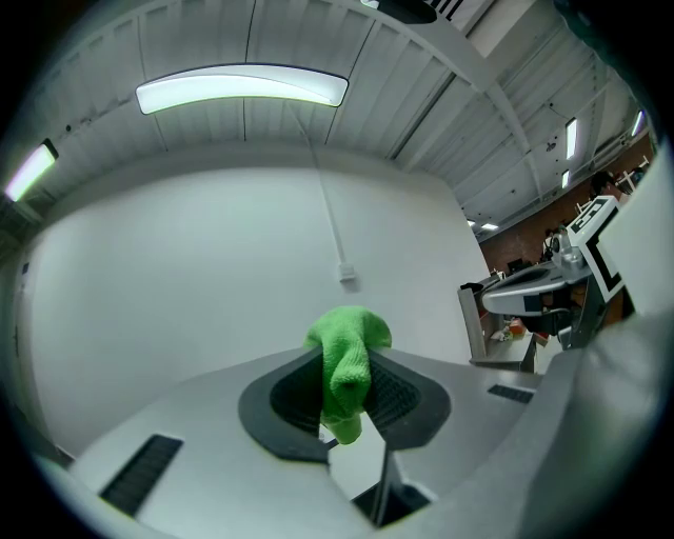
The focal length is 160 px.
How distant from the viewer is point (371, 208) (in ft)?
3.64

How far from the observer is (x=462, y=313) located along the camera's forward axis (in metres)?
1.10

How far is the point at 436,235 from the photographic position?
1297mm

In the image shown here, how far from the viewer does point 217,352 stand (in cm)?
54.1

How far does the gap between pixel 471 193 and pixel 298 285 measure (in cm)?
354.4

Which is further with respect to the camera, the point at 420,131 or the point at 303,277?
the point at 420,131

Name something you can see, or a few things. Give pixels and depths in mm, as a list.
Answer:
- cloth (348, 368): 87 mm

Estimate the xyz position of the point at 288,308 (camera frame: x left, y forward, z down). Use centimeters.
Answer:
(22.9, 70.7, 19.0)

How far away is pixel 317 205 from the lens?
0.96m

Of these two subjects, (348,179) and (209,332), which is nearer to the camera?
(209,332)

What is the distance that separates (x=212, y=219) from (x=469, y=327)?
195.0 centimetres

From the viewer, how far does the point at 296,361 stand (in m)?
0.08

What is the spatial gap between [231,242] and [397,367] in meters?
0.88

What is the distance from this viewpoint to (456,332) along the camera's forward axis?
3.315 ft

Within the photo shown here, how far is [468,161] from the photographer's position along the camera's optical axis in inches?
63.53

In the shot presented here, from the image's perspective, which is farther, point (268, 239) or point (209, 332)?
point (268, 239)

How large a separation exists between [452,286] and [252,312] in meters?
1.42

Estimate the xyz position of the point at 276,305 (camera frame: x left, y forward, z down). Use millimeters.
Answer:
(281, 695, 174)
